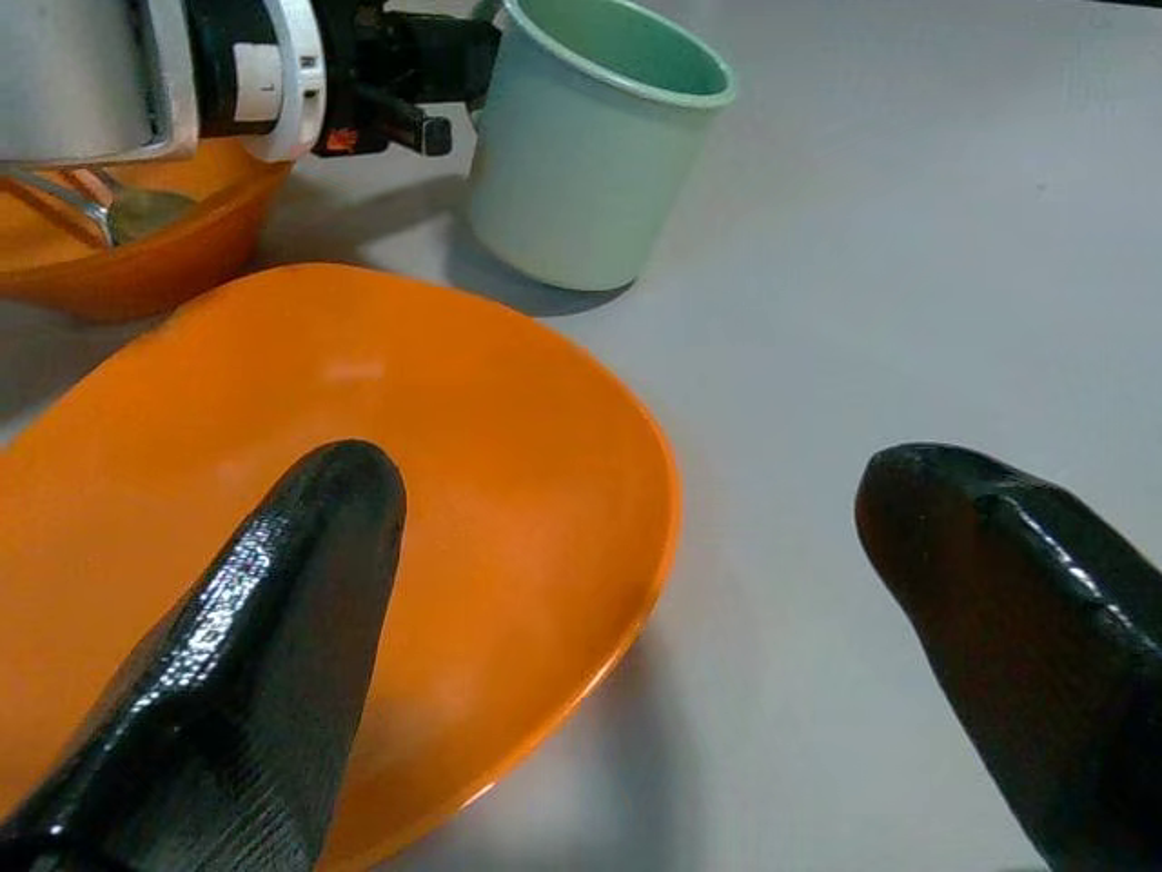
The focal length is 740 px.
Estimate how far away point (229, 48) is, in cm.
20.7
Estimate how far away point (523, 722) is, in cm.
16.7
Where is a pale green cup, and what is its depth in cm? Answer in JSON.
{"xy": [607, 95], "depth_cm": 23.1}
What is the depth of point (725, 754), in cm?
16.3
